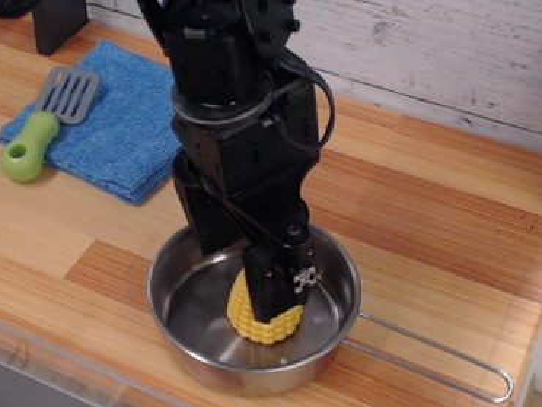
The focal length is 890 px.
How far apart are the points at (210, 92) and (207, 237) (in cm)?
11.0
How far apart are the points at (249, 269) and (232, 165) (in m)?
0.046
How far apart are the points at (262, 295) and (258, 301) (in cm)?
1.2
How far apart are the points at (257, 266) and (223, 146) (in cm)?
5.1
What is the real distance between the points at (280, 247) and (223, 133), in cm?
5.2
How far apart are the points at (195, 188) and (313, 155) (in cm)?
6.1
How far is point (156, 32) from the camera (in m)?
0.329
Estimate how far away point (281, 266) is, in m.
0.360
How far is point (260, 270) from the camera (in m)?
0.358
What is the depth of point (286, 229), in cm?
34.6
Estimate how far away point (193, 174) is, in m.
0.404
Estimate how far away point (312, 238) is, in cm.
36.2
